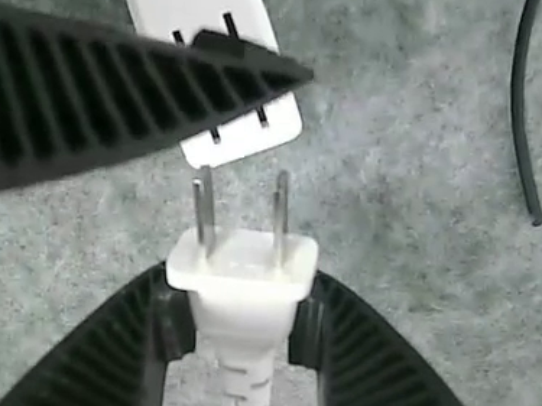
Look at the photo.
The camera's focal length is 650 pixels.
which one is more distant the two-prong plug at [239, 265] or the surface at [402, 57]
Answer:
the surface at [402, 57]
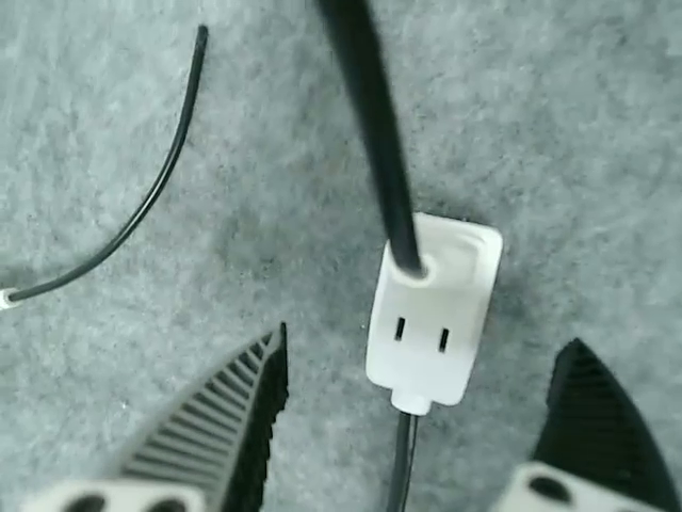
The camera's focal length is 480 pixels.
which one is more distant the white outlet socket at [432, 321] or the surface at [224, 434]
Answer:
the white outlet socket at [432, 321]
